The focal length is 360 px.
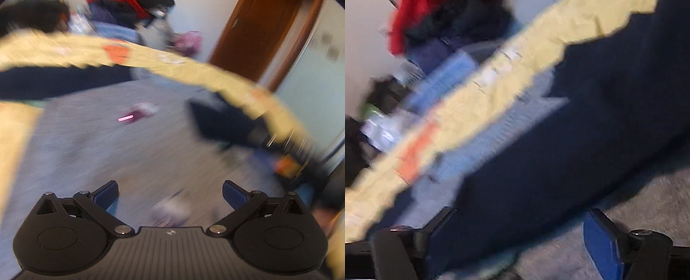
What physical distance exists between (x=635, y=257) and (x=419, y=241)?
0.06m

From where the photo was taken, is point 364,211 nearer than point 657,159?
No

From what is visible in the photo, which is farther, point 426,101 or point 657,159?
point 426,101

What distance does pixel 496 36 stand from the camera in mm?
1677

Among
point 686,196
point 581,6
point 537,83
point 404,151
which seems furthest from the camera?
point 404,151

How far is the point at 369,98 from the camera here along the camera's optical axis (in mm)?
2672

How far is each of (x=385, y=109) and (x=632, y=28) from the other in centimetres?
244.6

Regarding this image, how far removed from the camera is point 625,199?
0.16m

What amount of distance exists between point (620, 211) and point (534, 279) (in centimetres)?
5.5

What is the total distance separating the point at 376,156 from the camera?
0.94m

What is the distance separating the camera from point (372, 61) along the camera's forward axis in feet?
8.94

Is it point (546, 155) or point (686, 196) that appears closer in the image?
point (686, 196)

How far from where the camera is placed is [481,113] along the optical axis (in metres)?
0.44

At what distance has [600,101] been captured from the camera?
0.21m

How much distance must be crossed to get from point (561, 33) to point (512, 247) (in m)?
0.29

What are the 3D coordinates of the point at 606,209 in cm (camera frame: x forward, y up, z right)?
(16.7, -3.3, 4.2)

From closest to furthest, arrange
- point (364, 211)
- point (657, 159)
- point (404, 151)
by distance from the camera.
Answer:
point (657, 159) < point (364, 211) < point (404, 151)

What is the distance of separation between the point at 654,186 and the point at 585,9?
1.032 ft

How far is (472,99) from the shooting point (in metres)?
0.52

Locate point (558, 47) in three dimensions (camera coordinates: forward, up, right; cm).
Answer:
(38.7, 10.1, 4.5)

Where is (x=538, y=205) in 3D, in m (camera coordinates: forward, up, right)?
(0.200, -0.036, 0.011)

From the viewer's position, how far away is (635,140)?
0.566 feet

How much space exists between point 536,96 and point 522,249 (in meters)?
0.17
